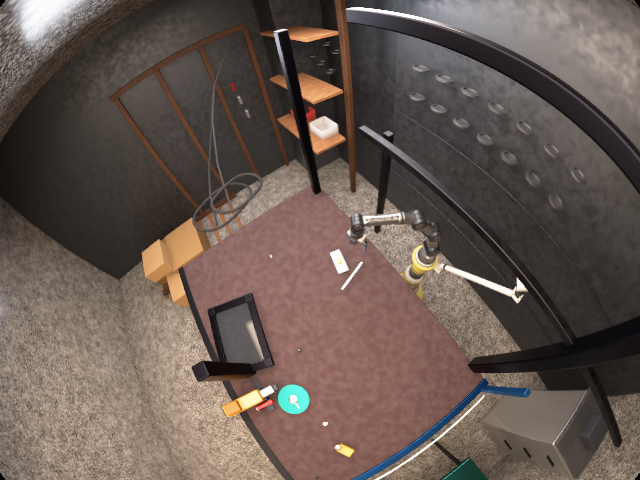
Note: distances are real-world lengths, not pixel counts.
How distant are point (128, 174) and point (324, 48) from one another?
2.41 meters

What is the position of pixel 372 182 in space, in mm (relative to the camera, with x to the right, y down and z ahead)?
(642, -703, 2813)

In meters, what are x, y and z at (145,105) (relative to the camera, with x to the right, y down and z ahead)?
(-1.644, -1.267, 1.568)

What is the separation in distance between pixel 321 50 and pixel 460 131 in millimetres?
1559

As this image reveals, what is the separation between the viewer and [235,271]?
157.4cm

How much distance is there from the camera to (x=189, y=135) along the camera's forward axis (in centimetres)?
210.6

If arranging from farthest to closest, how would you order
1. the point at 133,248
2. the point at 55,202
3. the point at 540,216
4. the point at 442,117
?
the point at 133,248
the point at 55,202
the point at 442,117
the point at 540,216

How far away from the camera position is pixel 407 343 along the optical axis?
3.968 ft

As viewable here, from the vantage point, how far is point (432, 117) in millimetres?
1360

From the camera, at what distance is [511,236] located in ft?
4.17

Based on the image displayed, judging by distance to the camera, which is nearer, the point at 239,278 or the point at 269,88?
the point at 239,278

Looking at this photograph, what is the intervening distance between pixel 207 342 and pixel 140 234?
7.025ft

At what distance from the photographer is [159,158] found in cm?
201.4

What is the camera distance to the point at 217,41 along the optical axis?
1.52 m

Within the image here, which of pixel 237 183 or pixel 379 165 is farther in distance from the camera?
pixel 379 165

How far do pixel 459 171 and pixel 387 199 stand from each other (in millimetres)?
1303

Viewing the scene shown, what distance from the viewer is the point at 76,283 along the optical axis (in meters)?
1.76

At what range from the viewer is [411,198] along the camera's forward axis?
7.125 ft

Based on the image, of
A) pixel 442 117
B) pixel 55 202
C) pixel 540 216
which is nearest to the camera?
pixel 540 216

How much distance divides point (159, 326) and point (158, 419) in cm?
116.5

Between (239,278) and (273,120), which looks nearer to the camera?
(239,278)

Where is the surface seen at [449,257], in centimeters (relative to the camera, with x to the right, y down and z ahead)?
(134.0, 18.1, 221.6)

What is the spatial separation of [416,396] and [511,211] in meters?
1.27
